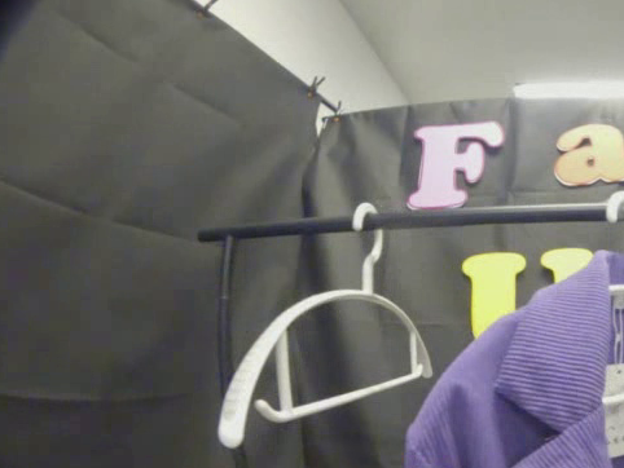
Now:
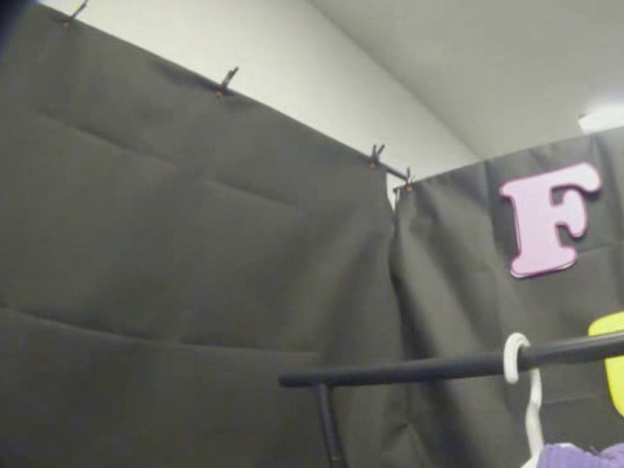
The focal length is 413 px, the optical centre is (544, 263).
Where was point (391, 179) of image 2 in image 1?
[323, 108]
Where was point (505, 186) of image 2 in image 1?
[420, 130]
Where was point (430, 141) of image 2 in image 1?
[374, 87]
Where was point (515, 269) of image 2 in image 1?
[411, 202]
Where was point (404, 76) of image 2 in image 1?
[364, 18]
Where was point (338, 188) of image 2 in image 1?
[276, 109]
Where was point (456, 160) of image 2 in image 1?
[384, 102]
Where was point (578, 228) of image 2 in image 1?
[473, 175]
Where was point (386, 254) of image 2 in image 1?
[302, 171]
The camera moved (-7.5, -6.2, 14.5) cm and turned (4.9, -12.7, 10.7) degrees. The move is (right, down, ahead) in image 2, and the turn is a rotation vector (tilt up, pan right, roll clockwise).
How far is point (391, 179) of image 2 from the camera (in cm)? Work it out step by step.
Match in image 1: (323, 108)
Lens distortion: too large to triangulate
Estimated depth ≈ 134.3 cm
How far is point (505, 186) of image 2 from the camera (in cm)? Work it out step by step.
Match in image 1: (420, 130)
Lens distortion: too large to triangulate
Estimated depth ≈ 117.4 cm
